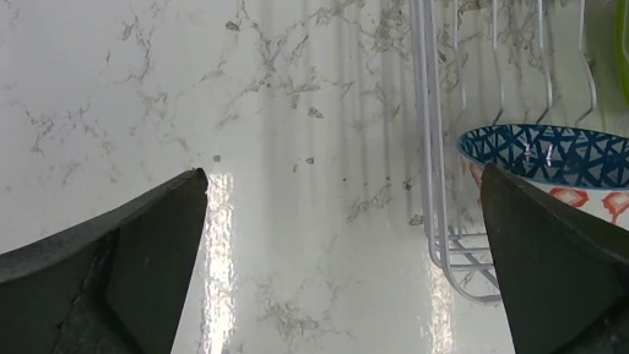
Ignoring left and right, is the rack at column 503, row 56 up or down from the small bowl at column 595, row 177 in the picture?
Up.
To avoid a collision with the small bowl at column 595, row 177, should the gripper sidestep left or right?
Left.
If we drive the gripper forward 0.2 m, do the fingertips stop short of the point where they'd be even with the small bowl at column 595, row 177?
No.
